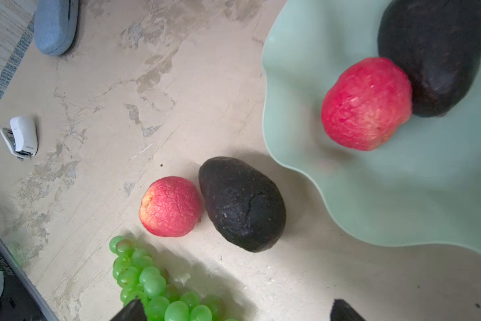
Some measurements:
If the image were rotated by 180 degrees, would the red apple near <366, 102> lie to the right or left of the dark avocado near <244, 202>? left
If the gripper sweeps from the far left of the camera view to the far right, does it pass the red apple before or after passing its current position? after
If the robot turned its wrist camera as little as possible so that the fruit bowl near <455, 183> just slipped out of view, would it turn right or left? left
